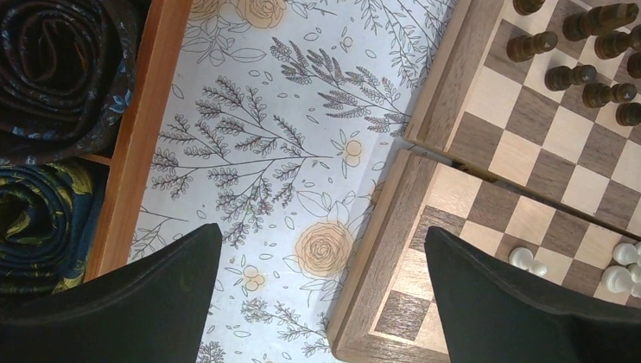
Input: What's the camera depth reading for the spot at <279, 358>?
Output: The spot at <279, 358> has a depth from the camera of 26.1 cm.
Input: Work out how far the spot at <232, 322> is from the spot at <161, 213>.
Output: The distance of the spot at <232, 322> from the spot at <161, 213> is about 8.8 cm.
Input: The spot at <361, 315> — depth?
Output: The depth at the spot at <361, 315> is 23.8 cm.
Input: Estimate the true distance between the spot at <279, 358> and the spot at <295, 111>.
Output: Taking depth into account, the spot at <279, 358> and the spot at <295, 111> are 17.1 cm apart.
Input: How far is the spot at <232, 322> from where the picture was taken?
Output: The distance from the camera to the spot at <232, 322> is 25.2 cm.
